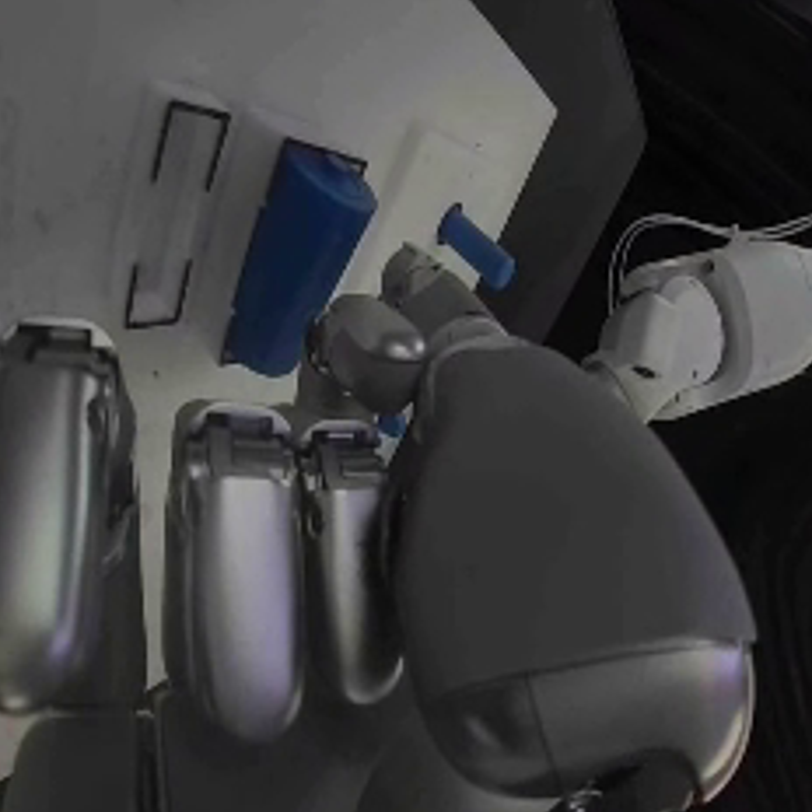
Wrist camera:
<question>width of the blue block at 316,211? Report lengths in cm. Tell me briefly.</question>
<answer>The true width of the blue block at 316,211 is 2.8 centimetres.</answer>
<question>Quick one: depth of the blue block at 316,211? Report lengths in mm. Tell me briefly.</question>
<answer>The blue block at 316,211 appears at a camera distance of 134 millimetres.</answer>
